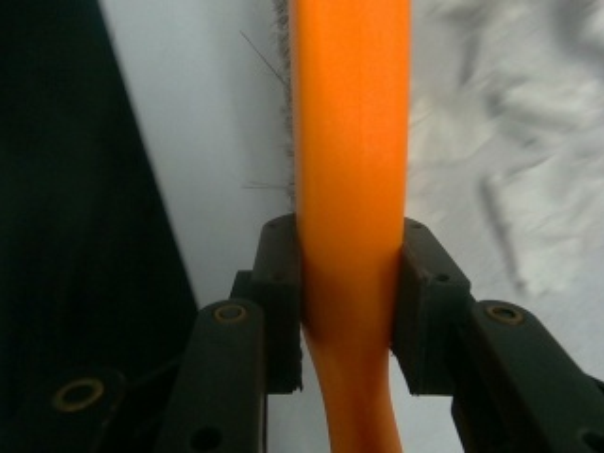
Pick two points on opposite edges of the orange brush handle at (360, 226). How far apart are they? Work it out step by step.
True span ~ 2.2 cm
Edges: (299, 226), (402, 226)
Apparent span = 402 - 299 = 103 px
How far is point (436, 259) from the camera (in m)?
0.083
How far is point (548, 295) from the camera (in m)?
0.166
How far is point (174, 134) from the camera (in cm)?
17.6
